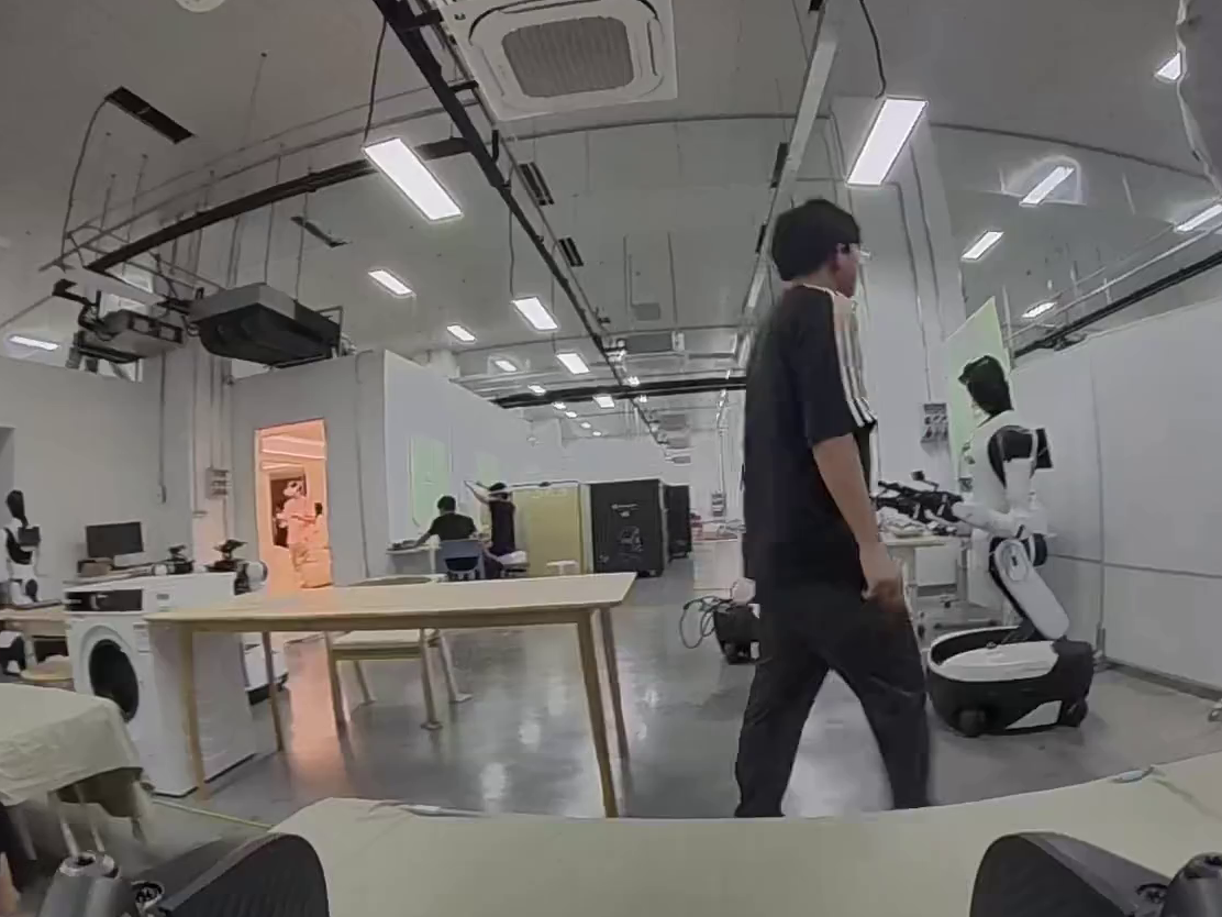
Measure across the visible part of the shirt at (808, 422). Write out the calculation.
Real size ≈ 68.0 cm
Endpoints: (805, 582), (812, 287)
Size in the image = √((812 - 805)² + (582 - 287)²) = 295 px
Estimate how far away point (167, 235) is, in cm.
381.2
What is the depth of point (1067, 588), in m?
3.074
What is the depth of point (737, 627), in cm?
370.9
